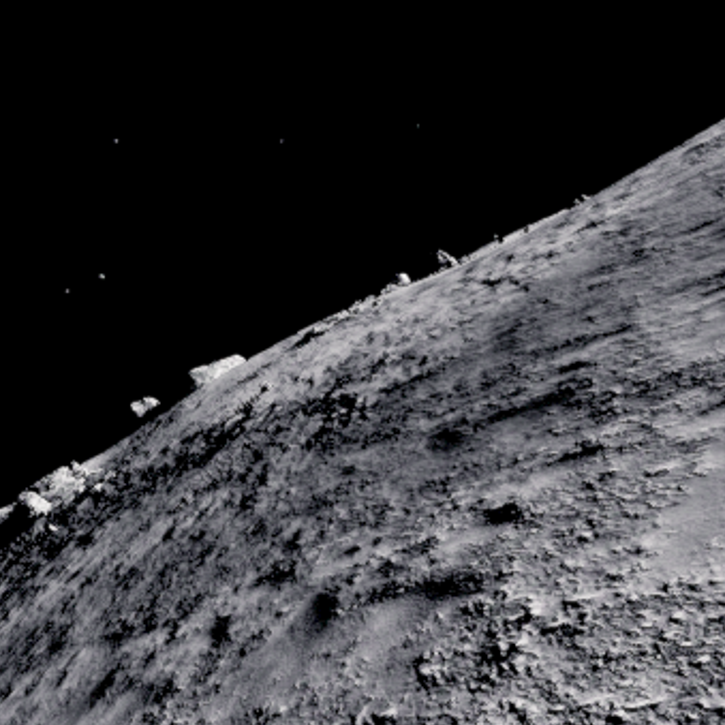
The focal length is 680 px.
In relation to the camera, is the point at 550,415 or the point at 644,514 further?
the point at 550,415

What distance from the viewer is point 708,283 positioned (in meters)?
9.95

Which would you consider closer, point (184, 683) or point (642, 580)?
point (642, 580)

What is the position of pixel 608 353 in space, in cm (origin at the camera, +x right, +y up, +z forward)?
(313, 5, 933)

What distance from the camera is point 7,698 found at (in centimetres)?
1088

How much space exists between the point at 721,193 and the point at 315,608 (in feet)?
40.7

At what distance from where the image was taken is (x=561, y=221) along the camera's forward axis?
27.9 meters

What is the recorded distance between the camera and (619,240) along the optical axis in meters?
16.2

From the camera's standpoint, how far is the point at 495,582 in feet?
15.8

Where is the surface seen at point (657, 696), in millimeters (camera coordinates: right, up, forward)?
(1197, -1387, 2867)

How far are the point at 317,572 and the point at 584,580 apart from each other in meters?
4.24

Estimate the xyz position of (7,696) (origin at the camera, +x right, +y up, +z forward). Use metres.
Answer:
(-6.24, -5.88, 10.99)

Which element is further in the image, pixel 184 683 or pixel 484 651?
pixel 184 683

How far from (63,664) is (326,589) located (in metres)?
6.84

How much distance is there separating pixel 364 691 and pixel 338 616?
5.35 ft

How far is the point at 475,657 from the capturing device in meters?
3.95

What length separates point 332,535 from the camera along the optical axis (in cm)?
910

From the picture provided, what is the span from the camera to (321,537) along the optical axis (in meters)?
9.30

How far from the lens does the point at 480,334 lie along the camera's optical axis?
15.5m

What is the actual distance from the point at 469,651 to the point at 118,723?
485 cm

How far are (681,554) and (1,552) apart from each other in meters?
42.8

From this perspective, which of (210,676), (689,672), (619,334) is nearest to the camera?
(689,672)

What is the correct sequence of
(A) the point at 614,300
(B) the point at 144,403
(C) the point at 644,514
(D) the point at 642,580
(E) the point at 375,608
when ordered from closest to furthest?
(D) the point at 642,580 < (C) the point at 644,514 < (E) the point at 375,608 < (A) the point at 614,300 < (B) the point at 144,403
